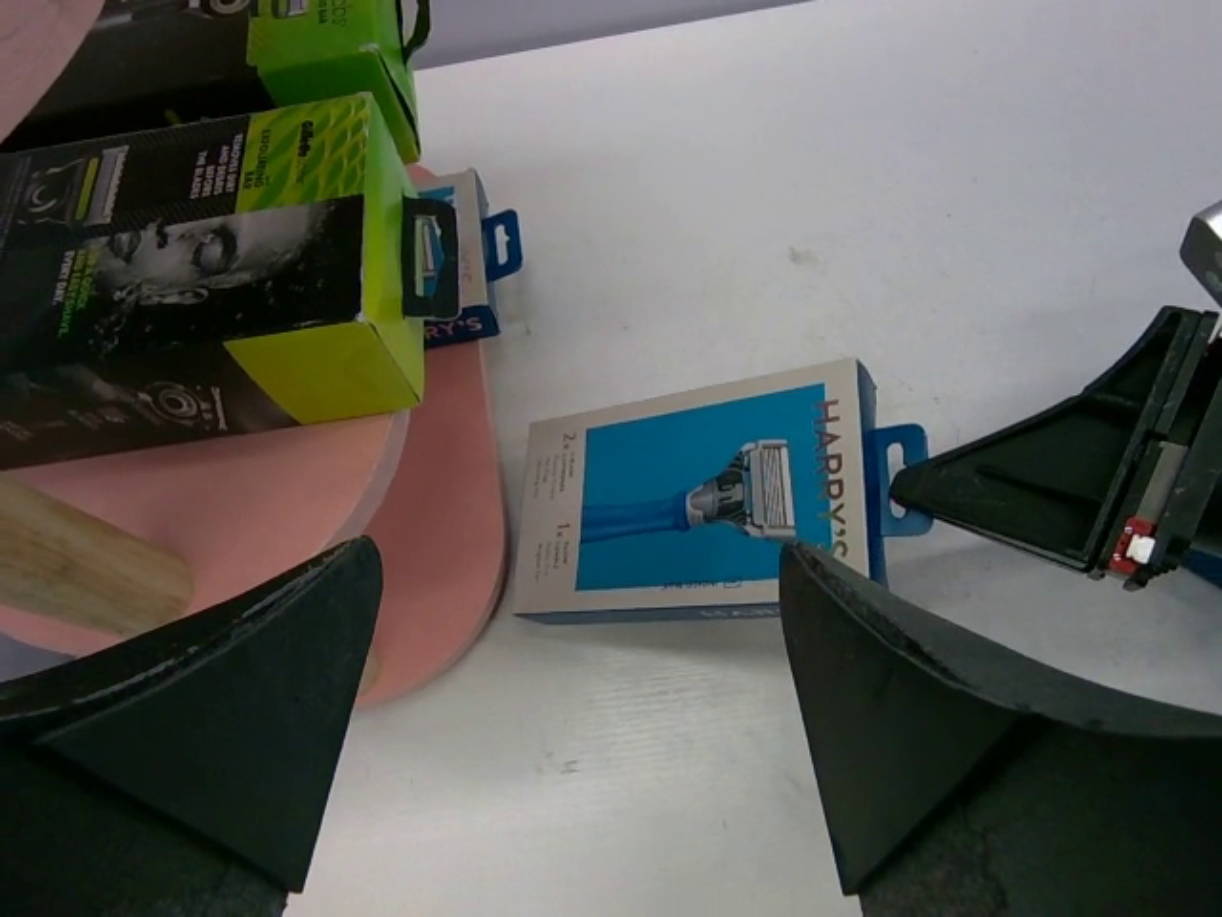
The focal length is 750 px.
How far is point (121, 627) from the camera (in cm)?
22.4
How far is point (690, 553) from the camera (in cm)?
34.9
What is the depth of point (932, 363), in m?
0.47
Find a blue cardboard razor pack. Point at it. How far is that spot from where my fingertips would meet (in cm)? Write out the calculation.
Where the fingertips would meet: at (581, 553), depth ~ 14.9 cm
Blue cardboard razor pack: at (663, 505), depth ~ 36.6 cm
Ahead = object depth - fingertip depth = 36.6 - 14.9 = 21.7 cm
Right of the fingertips ~ 3.2 cm
Down from the fingertips ~ 0.1 cm
Distance = sqrt(ahead**2 + right**2 + down**2) = sqrt(21.7**2 + 3.2**2 + 0.1**2) = 21.9 cm
